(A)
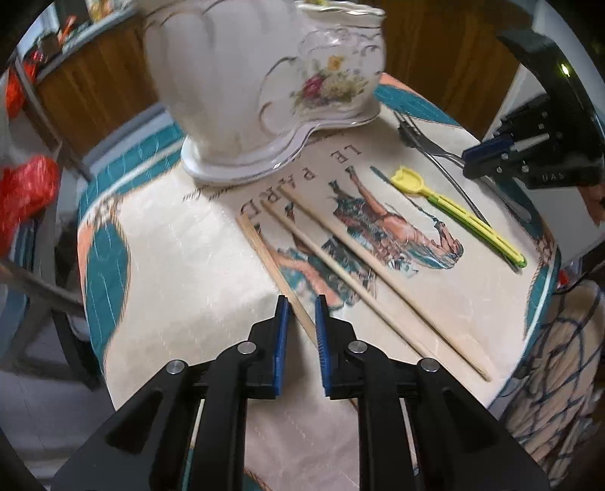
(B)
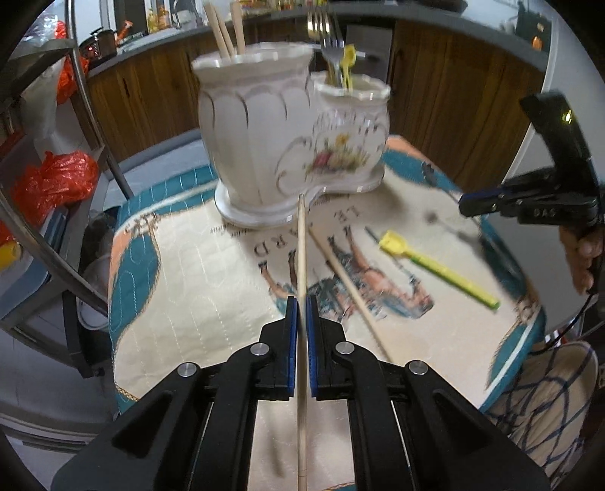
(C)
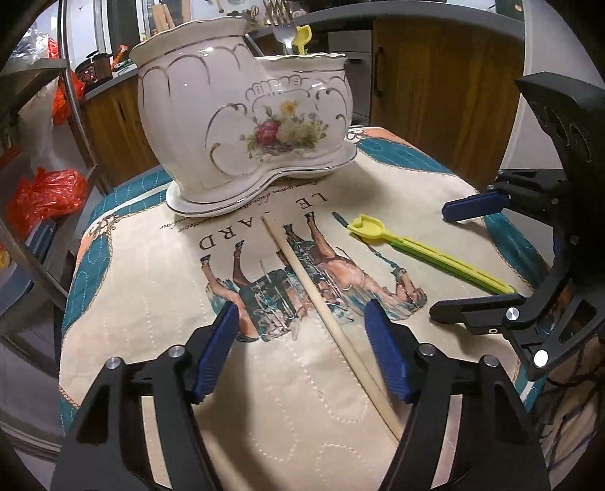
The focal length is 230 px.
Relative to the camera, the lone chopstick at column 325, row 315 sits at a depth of 12 cm.
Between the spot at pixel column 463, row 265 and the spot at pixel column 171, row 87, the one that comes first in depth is the spot at pixel column 171, row 87.
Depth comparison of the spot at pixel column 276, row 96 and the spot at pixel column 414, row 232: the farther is the spot at pixel column 414, row 232.
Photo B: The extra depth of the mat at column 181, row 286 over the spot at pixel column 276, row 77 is 7 cm.
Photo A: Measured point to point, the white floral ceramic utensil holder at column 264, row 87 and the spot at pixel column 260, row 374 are 12 cm apart.
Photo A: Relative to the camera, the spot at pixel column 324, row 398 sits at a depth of 10 cm.
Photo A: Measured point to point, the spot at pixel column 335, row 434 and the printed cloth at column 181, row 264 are 14 cm apart.
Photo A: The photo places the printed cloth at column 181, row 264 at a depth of 14 cm.
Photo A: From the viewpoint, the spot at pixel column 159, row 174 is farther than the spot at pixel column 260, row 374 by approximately 10 cm.
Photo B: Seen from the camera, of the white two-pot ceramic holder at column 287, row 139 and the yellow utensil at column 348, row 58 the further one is the yellow utensil.
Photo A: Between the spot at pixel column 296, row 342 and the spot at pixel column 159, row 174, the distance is 18 cm.
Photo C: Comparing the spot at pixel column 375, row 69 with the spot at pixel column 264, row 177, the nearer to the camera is the spot at pixel column 264, row 177.
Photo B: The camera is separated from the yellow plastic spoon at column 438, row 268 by 18 cm.
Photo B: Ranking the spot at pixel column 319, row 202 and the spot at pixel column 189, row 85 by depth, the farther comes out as the spot at pixel column 189, row 85.
